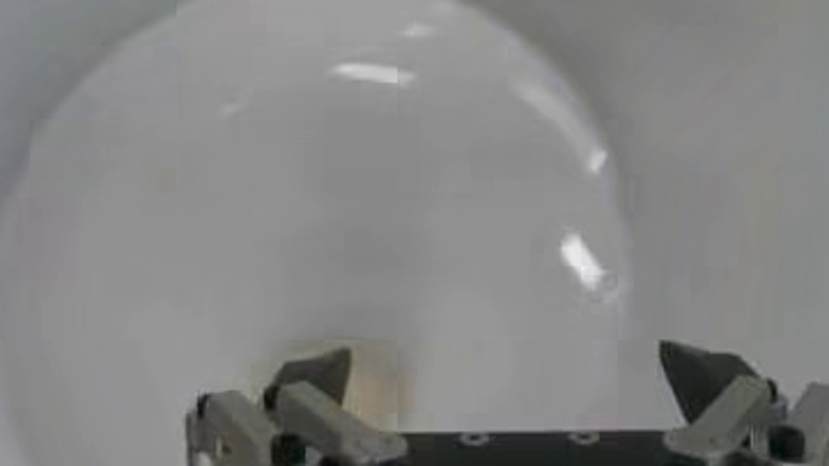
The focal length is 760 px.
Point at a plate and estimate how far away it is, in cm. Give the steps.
Pixel: (311, 237)
Endpoints: (6, 366), (605, 144)
Size in pixels = √((605 − 6)² + (366 − 144)²) = 639 px
Real size ≈ 30.5 cm
Distance = focal length × real size / size in pixels = 760 × 30.5 / 639 = 36.3 cm
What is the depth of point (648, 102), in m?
0.454
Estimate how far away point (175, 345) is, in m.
0.357
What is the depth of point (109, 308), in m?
0.345
